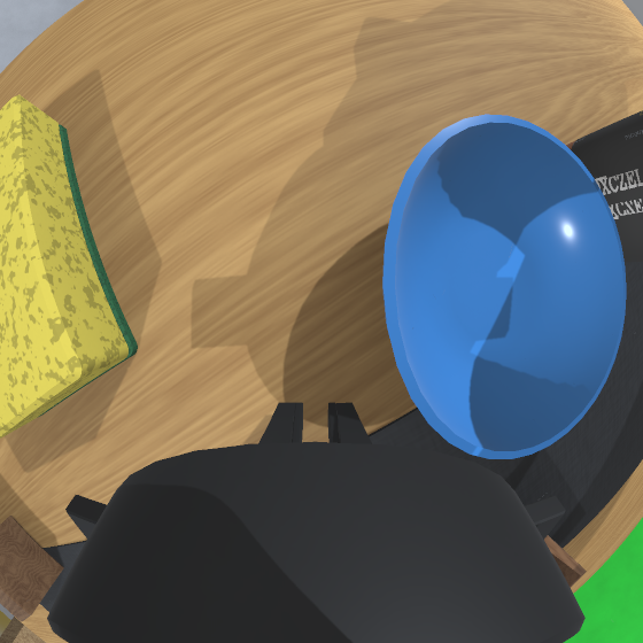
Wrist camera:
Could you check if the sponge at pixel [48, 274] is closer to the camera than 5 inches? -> yes
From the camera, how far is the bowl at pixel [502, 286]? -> The depth is 4.1 inches.
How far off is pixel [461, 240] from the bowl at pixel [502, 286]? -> ~1.0 inches
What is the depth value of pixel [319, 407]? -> About 4.2 inches from the camera.
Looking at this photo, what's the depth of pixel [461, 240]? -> Pixel [461, 240] sits about 4.0 inches away.
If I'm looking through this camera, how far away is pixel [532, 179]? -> About 3.5 inches.
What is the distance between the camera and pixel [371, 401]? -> Somewhere near 4.3 inches.
